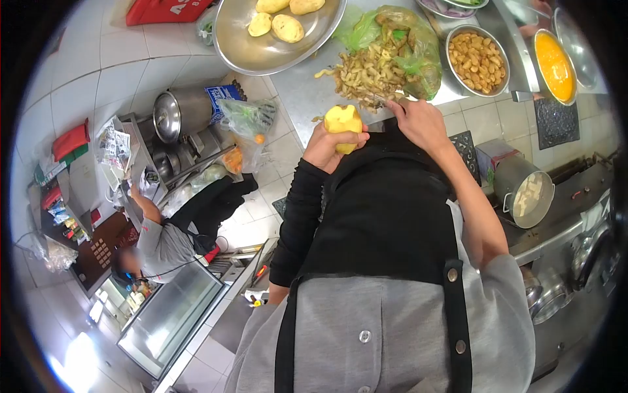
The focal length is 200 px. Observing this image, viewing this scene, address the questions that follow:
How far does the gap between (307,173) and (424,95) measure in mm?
311

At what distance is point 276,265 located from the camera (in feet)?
1.296

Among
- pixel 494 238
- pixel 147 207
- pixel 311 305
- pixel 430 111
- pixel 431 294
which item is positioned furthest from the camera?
pixel 147 207

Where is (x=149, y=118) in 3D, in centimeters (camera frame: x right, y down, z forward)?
(-126.0, -61.7, 98.9)

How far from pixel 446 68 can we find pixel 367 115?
25.7 cm

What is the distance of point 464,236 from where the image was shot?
34.2 centimetres

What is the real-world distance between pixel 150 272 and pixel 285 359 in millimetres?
1187

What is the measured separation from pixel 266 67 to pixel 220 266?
2596 millimetres

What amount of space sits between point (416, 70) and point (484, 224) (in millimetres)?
334

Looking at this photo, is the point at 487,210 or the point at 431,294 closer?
the point at 431,294

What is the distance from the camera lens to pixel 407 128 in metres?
0.345

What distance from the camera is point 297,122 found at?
0.533 metres

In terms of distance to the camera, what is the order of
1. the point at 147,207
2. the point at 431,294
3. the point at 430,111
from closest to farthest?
the point at 431,294, the point at 430,111, the point at 147,207

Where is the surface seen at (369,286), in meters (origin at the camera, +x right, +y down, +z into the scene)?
(0.055, 0.092, 0.202)

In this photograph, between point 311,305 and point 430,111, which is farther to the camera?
point 430,111

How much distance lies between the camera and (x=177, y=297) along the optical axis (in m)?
1.691

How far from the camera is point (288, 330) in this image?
0.650 ft

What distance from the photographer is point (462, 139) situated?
3.518 feet

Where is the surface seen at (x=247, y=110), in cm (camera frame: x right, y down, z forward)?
(-49.1, -62.7, 122.1)

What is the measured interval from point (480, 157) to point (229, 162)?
2.032 meters

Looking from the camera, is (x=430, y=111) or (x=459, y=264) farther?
(x=430, y=111)

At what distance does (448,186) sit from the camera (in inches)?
14.00

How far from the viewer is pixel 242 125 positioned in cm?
128.4
